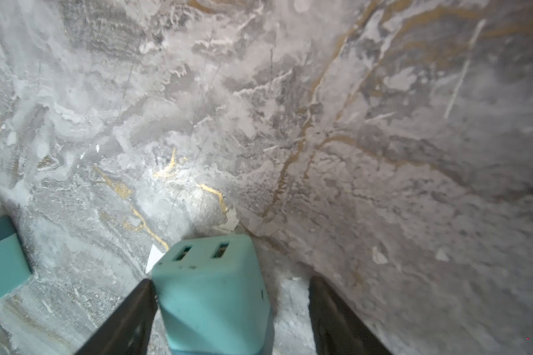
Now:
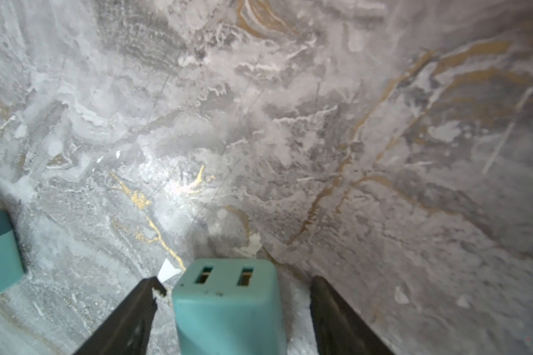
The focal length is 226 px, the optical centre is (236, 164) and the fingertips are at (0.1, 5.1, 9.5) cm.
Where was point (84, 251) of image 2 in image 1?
[80, 246]
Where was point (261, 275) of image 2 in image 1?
[236, 246]
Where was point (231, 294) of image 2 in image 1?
[204, 266]
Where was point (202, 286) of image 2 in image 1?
[179, 262]
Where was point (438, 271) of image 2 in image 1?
[412, 226]
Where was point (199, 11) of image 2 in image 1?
out of view
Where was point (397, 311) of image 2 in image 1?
[377, 273]
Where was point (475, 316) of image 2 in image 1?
[457, 269]
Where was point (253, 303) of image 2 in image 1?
[225, 272]
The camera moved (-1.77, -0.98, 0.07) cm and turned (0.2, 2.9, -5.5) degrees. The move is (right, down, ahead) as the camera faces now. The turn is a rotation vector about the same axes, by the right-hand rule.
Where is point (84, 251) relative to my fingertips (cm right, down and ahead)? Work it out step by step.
In image 1: (80, 246)
Lens distortion: small
Corrected for the turn = (80, 246) rotated by (-0.2, -2.9, 5.5) degrees = (55, 234)
Shift in x = 55 - 84 = -29 px
Pixels from centre = 55 - 236 = -181 px
Depth = (focal length * move right - pixels from centre * move ahead) / shift = (226 * (-1.77) - (-181) * 0.07) / (-29) = (-400.02 - (-12.67)) / (-29) = -387.35 / (-29) = 13.4 cm
Right of the camera ≈ -9.0 cm
Down from the camera ≈ 4.8 cm
From the fingertips = (right, down, depth) - fingertips = (-9.0, 4.8, 13.4) - (0.1, 5.1, 9.5) = (-9.1, -0.3, 3.9) cm
Would the fingertips close on that exact spot? no
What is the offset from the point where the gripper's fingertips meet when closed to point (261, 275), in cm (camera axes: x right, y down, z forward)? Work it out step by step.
In image 1: (236, 246)
Lens distortion: small
Corrected for the turn = (236, 246) rotated by (-0.2, -2.9, 5.5) degrees = (217, 246)
Shift in x = 217 - 261 = -44 px
Pixels from centre = 217 - 236 = -19 px
Depth = (focal length * move right - pixels from centre * move ahead) / shift = (226 * (-1.77) - (-19) * 0.07) / (-44) = (-400.02 - (-1.33)) / (-44) = -398.69 / (-44) = 9.1 cm
Right of the camera ≈ 1.0 cm
Down from the camera ≈ 4.2 cm
From the fingertips = (right, down, depth) - fingertips = (1.0, 4.2, 9.1) - (0.1, 5.1, 9.5) = (0.9, -0.9, -0.4) cm
Would the fingertips close on that exact spot? maybe
